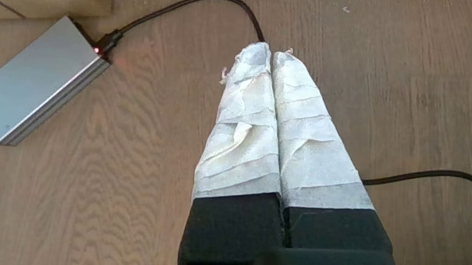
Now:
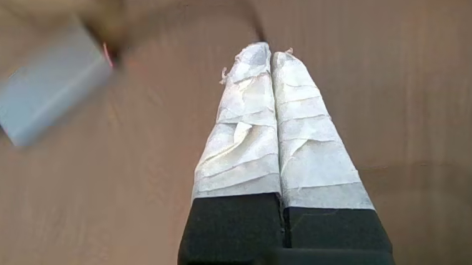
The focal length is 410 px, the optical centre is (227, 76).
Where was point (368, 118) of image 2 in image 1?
[370, 120]
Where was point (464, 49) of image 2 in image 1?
[471, 49]
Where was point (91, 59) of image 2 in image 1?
[81, 58]
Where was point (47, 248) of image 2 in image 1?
[29, 258]
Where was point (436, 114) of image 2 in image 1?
[443, 117]
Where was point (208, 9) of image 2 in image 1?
[204, 7]
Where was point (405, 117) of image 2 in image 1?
[410, 120]
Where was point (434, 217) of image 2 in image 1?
[442, 226]
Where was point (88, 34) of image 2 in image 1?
[78, 31]
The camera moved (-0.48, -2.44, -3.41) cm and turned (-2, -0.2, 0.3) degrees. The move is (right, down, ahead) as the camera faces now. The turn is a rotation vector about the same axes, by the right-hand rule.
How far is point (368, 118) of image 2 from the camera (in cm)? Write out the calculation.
Same point in image 1: (370, 120)
Lens distortion: small
With the camera's turn undone = (370, 120) rotated by (2, 0.2, -0.3) degrees = (371, 105)
Shift in y = 105 - 118 = -13 px
Pixels from centre = 105 - 76 = 29 px
Depth = (focal length * move down - pixels from centre * move ahead) / shift = (410 * (-2.44) - 29 * (-3.41)) / (-13) = (-1000.4 - (-98.89)) / (-13) = -901.51 / (-13) = 69.3 cm
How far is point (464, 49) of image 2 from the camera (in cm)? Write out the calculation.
Same point in image 1: (471, 49)
Lens distortion: small
With the camera's turn undone = (471, 49) rotated by (2, 0.2, -0.3) degrees = (473, 33)
Shift in y = 33 - 49 = -16 px
Pixels from centre = 33 - 76 = -43 px
Depth = (focal length * move down - pixels from centre * move ahead) / shift = (410 * (-2.44) - (-43) * (-3.41)) / (-16) = (-1000.4 - 146.63) / (-16) = -1147.03 / (-16) = 71.7 cm
